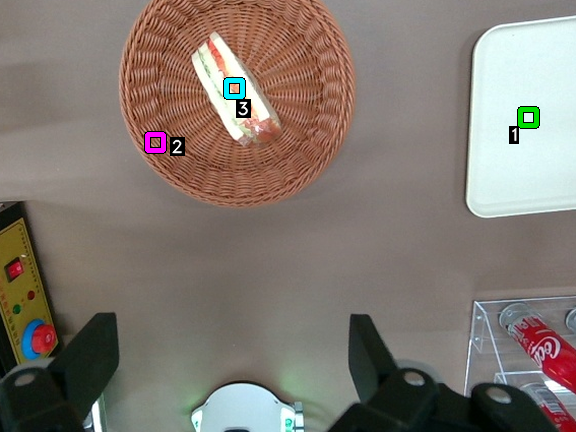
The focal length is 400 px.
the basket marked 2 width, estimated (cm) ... 28.8
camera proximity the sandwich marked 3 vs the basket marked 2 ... sandwich
